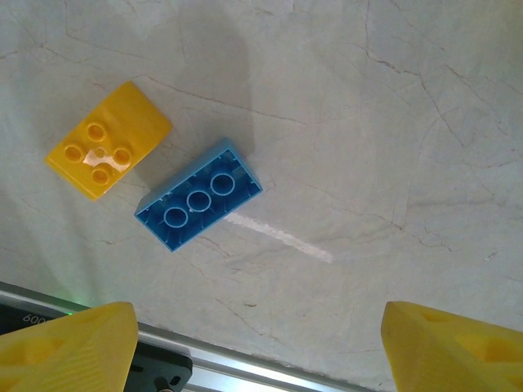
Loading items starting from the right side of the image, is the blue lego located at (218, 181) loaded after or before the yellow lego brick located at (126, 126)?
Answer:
before
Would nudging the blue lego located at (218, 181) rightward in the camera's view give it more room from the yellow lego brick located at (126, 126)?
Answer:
yes
